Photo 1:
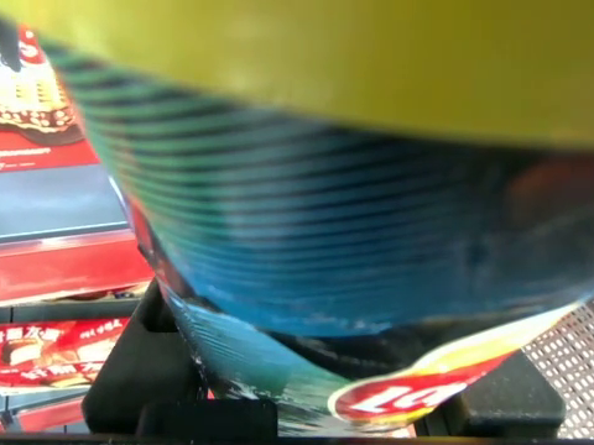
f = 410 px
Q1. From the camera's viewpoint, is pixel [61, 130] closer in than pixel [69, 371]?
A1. yep

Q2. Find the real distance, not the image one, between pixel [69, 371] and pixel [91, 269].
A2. 12.4in

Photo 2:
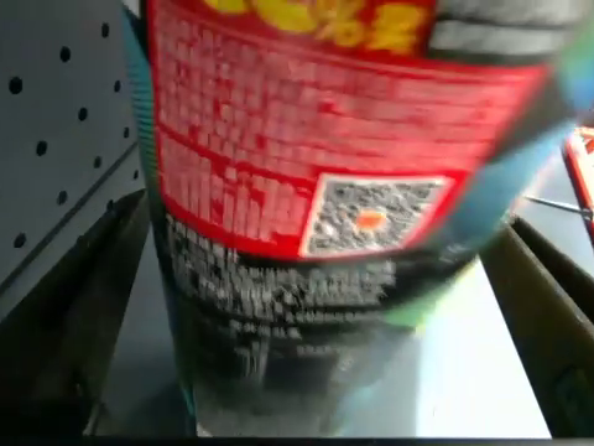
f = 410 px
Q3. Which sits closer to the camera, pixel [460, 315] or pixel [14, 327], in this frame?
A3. pixel [14, 327]

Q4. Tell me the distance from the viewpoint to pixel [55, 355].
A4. 2.7in

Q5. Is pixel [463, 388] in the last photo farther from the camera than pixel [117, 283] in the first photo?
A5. nope

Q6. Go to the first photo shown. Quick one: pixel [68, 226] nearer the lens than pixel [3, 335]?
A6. yep

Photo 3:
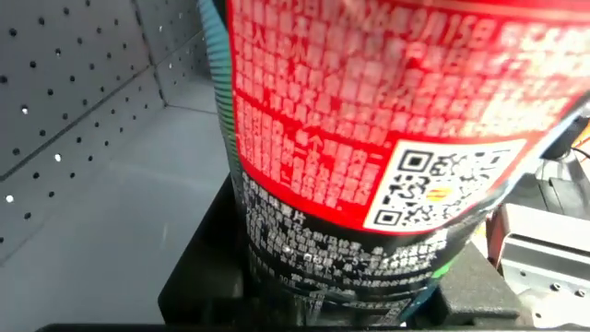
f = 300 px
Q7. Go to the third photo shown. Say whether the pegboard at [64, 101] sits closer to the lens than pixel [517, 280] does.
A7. yep

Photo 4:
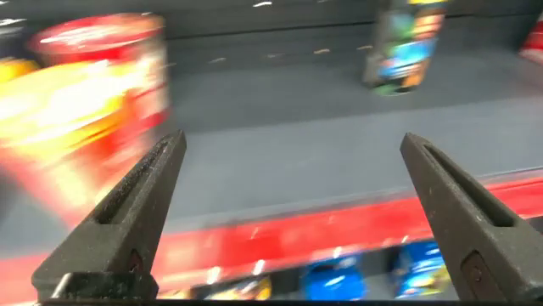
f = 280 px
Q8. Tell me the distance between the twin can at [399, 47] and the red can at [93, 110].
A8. 13.0in

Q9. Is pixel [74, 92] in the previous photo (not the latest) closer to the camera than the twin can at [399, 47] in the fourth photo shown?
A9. yep

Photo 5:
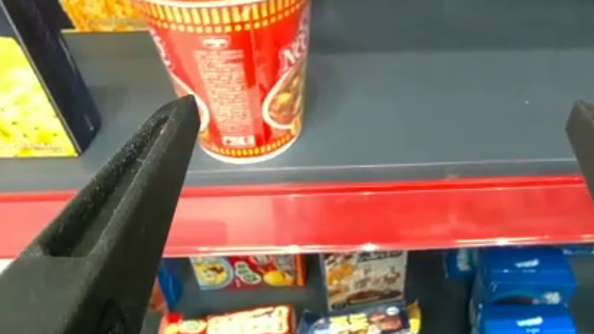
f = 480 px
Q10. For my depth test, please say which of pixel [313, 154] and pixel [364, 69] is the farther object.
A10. pixel [364, 69]

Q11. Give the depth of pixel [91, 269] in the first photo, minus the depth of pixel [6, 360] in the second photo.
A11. 8.2in

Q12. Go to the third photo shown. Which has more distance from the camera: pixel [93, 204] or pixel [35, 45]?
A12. pixel [93, 204]

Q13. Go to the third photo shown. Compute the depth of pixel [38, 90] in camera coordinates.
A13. 9.1in

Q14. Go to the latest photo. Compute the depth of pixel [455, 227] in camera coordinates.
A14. 10.4in

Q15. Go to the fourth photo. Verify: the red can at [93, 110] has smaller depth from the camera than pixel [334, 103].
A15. yep

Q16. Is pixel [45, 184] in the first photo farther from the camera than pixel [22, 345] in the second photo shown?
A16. yep

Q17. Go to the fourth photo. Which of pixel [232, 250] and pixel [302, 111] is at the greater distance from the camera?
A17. pixel [302, 111]

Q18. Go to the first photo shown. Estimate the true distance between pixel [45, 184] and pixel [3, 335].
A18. 12.6in

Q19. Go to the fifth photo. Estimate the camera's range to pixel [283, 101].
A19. 10.0in

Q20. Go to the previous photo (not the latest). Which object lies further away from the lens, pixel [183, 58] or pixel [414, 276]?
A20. pixel [414, 276]

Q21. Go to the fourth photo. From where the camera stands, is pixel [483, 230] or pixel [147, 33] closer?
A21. pixel [483, 230]

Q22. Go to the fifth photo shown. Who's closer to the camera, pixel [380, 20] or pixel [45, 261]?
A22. pixel [45, 261]

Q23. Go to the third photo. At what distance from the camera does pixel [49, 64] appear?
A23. 9.3in

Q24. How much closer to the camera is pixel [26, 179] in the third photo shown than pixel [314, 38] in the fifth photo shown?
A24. 5.4in

